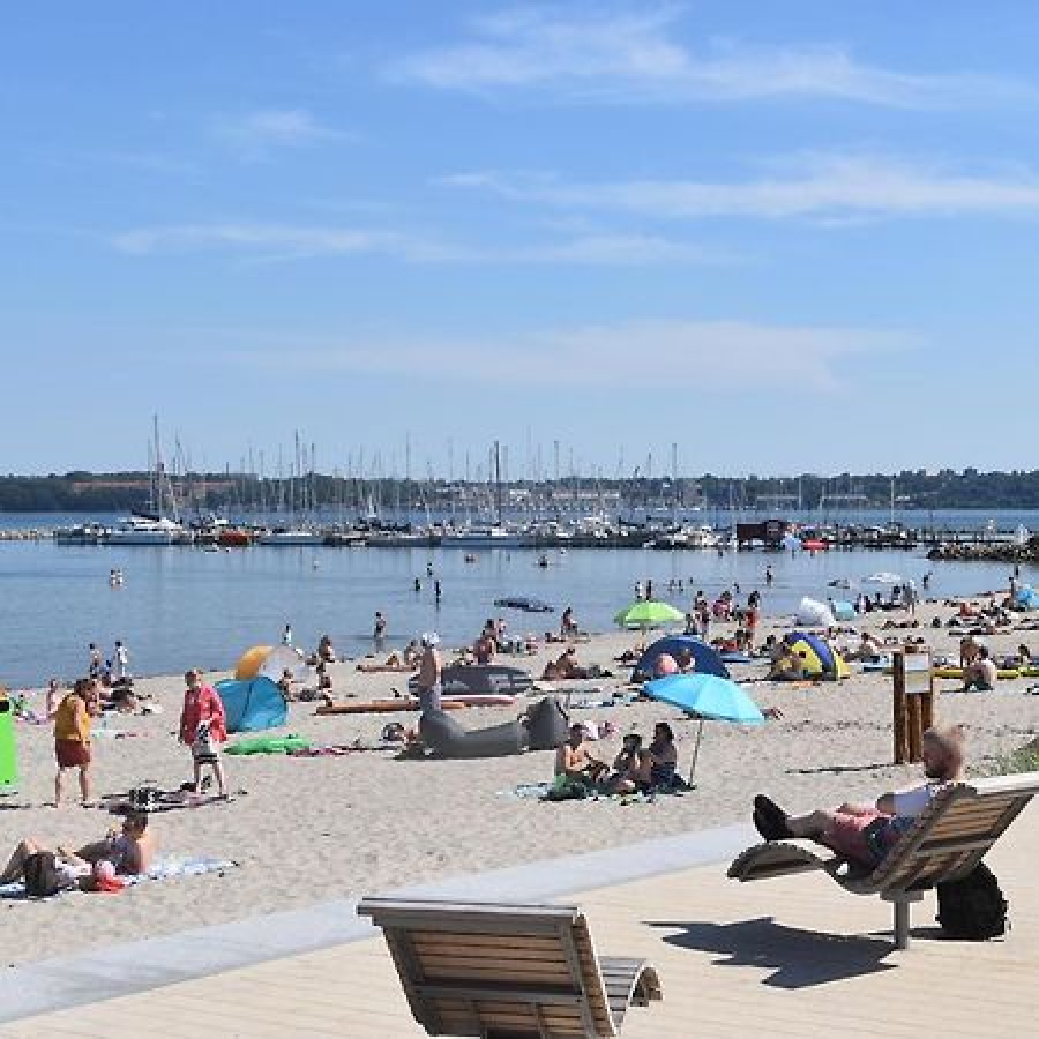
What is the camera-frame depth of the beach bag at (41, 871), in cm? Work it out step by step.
Edges: (42, 849), (41, 898)
Actual size across the line of sight ≈ 32.1 cm
Size in the image = √((42 - 41)² + (898 - 849)²) = 49 px
Focal length ≈ 1950 px
Distance = focal length × actual size / size in the image = 1950 × 32.1 / 49 = 1277.4 cm
